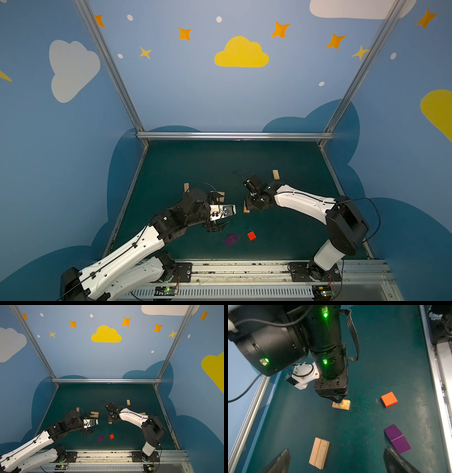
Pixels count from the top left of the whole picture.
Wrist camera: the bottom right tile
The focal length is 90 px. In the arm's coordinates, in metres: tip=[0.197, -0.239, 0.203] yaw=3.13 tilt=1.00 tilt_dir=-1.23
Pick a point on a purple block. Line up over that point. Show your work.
Purple block: at (397, 438)
Spot straight below the gripper: (369, 448)
Gap right in the picture: about 0.067 m
Gap up in the picture: about 0.018 m
Picture right, in the arm's axes = (cos(yaw), sin(yaw)) = (cos(3.13), sin(3.13)) = (-1.000, 0.012)
Picture up, in the arm's axes = (-sin(yaw), cos(yaw)) = (-0.012, -1.000)
Move = gap right * picture right + gap up * picture up = 0.067 * (-1.000, 0.012) + 0.018 * (-0.012, -1.000) = (-0.067, -0.017) m
New position = tip + move = (0.197, -0.239) + (-0.067, -0.017) = (0.130, -0.256) m
Distance to move = sqrt((-0.067)^2 + (-0.017)^2) = 0.069 m
Lined up before the move (within 0.02 m)? 0.069 >= 0.02, so no
